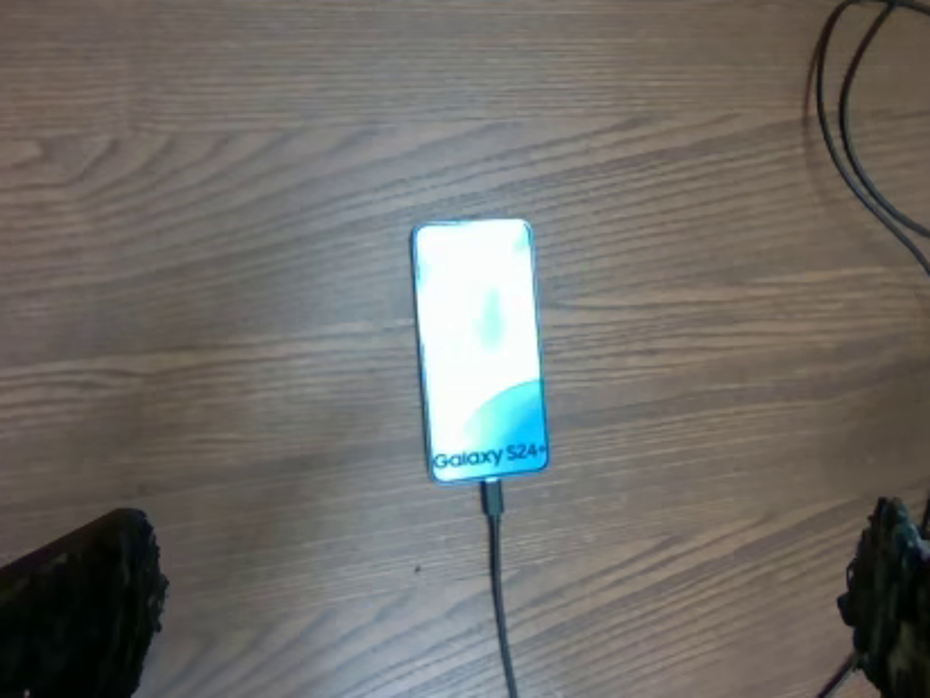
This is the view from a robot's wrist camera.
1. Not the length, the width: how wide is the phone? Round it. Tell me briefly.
Just about 7cm.
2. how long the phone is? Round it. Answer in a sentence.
I make the phone about 16cm.
